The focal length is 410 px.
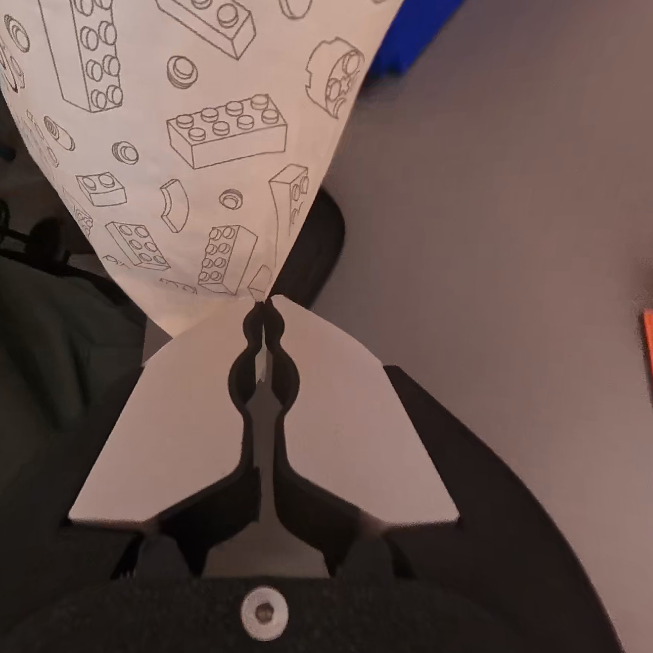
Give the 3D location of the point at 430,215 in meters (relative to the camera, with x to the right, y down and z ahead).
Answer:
(0.062, -0.071, 0.274)

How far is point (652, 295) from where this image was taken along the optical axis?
0.236 meters

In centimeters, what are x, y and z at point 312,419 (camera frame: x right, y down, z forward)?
(-0.4, 1.9, 8.2)

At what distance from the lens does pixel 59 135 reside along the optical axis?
0.093 meters

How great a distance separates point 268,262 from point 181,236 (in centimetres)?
2.7

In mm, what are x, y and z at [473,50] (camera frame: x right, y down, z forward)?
(90, -178, 281)

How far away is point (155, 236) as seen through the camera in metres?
0.113

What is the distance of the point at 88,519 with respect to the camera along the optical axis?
58 mm

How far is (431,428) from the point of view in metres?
0.084

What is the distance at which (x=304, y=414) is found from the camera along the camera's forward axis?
83mm

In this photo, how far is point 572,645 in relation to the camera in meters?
0.056

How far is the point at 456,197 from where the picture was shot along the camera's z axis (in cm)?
27.1

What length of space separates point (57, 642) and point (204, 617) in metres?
0.017

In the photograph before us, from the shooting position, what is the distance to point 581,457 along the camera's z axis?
233 mm
